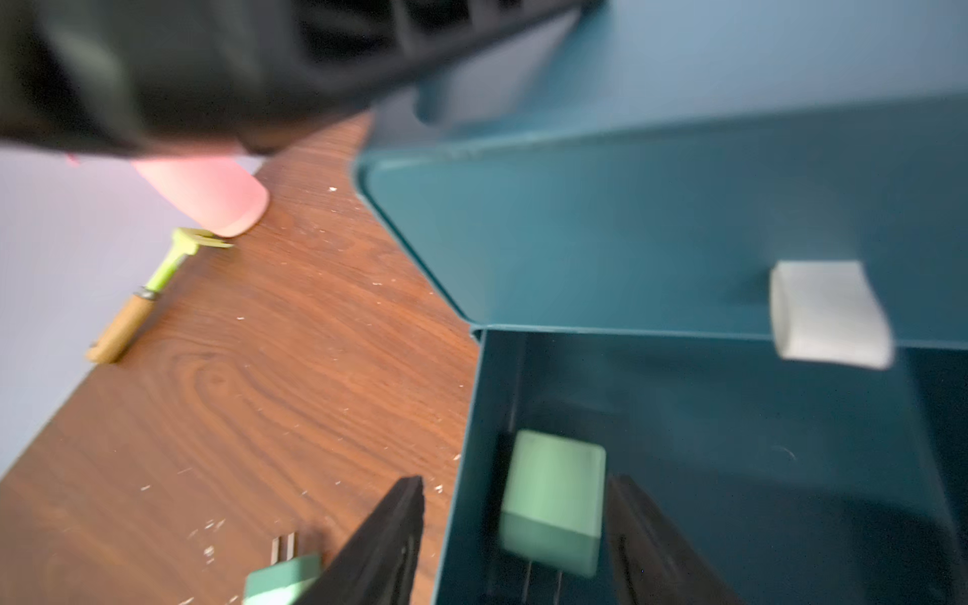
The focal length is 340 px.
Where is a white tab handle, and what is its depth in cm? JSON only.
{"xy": [827, 313], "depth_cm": 6.5}
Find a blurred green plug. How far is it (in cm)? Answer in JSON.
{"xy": [552, 498], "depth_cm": 13.8}
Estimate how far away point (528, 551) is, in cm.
13.5
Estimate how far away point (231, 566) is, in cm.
26.1
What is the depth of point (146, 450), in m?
0.329
